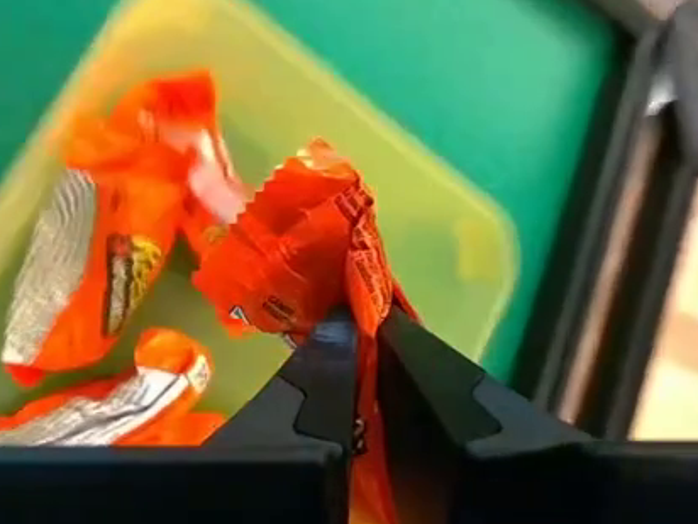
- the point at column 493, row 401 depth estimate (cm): 6.9
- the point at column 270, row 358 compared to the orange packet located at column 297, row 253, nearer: orange packet located at column 297, row 253
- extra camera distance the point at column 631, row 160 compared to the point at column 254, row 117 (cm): 8.0
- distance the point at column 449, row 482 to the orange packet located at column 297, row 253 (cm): 5.2
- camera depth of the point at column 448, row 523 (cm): 6.6
